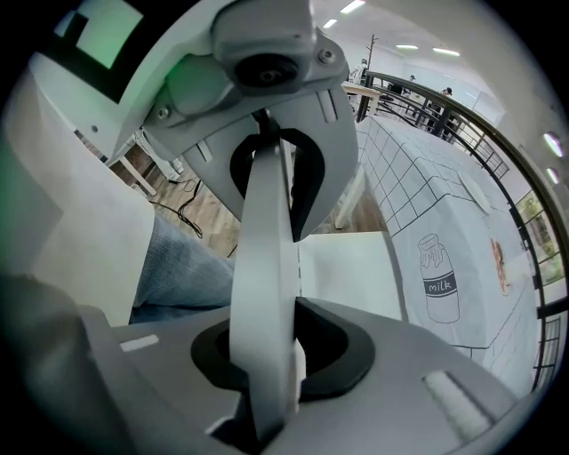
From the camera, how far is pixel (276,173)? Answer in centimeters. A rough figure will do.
8cm

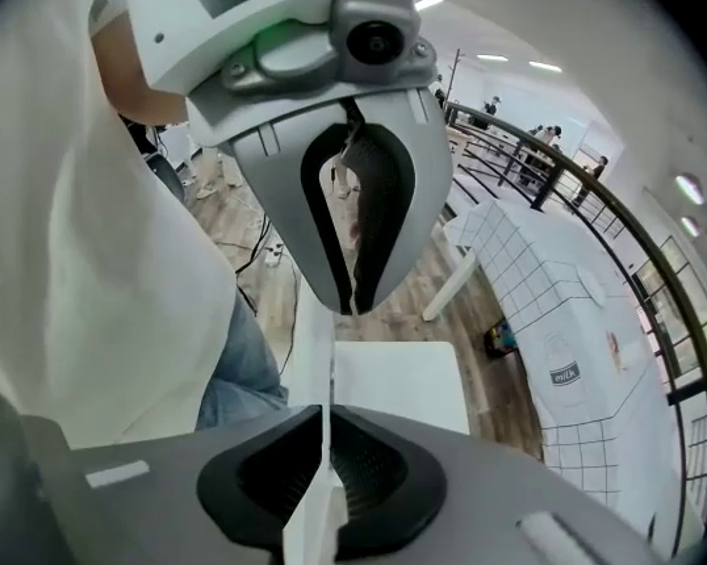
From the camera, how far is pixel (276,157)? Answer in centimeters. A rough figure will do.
7cm

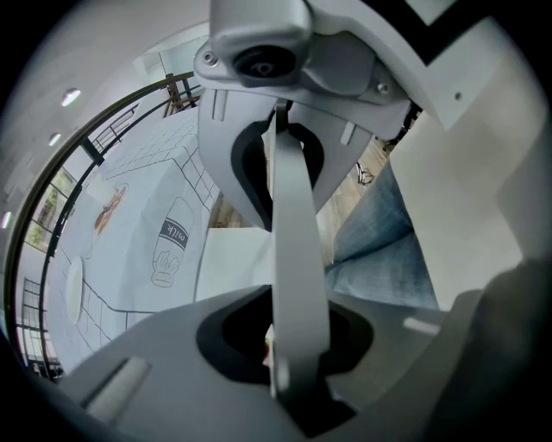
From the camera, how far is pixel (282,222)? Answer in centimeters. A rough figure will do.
7cm

